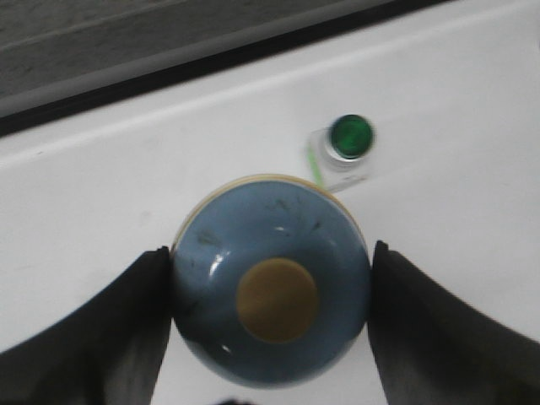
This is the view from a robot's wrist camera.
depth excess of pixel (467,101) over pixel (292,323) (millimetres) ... 209
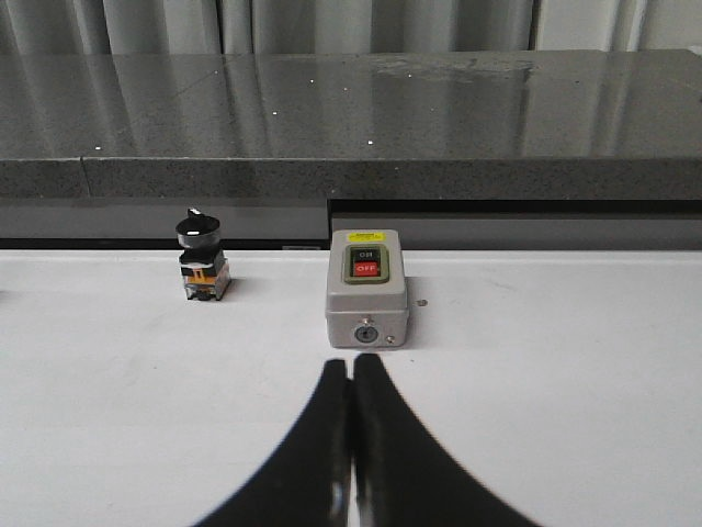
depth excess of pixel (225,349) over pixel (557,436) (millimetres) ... 78
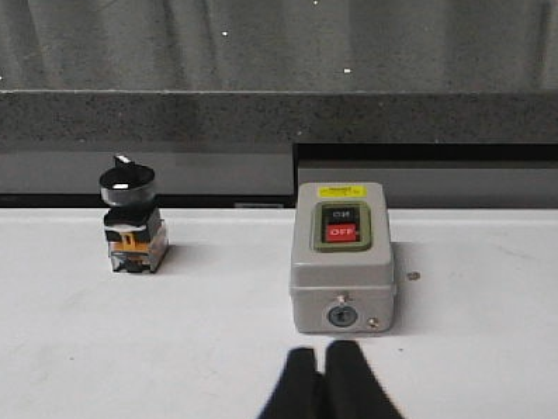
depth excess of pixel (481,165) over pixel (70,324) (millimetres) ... 85
